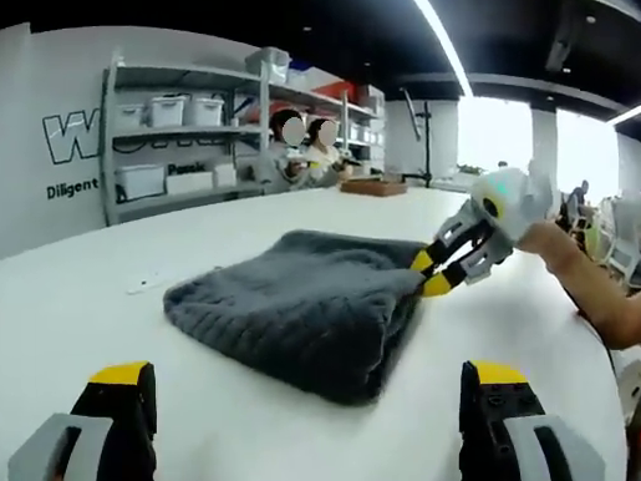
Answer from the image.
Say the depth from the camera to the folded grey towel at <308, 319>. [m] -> It's about 0.180 m away.
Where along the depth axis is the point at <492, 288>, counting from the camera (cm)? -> That's 31.8 cm.
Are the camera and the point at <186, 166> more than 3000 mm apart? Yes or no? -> No
